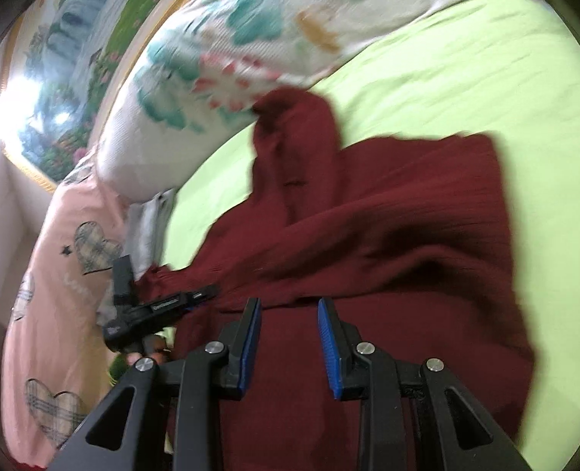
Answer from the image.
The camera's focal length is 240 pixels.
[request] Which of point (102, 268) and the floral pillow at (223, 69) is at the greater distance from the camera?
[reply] It's point (102, 268).
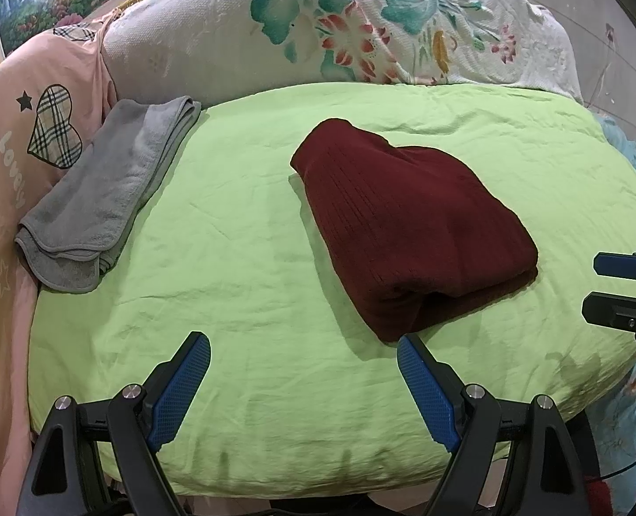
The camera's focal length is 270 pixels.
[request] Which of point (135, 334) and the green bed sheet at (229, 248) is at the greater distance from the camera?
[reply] It's the green bed sheet at (229, 248).
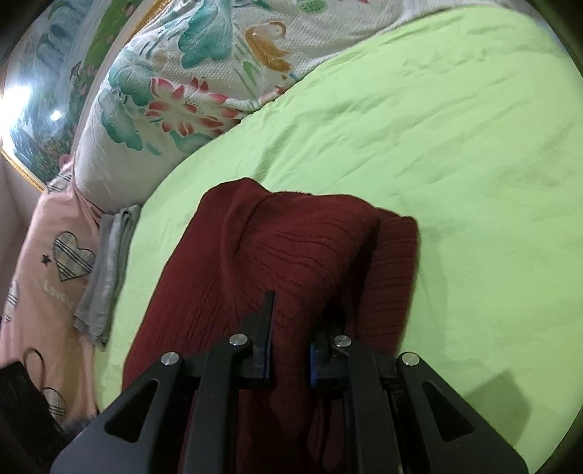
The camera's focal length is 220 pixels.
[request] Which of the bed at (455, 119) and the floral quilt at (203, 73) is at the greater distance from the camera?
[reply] It's the floral quilt.
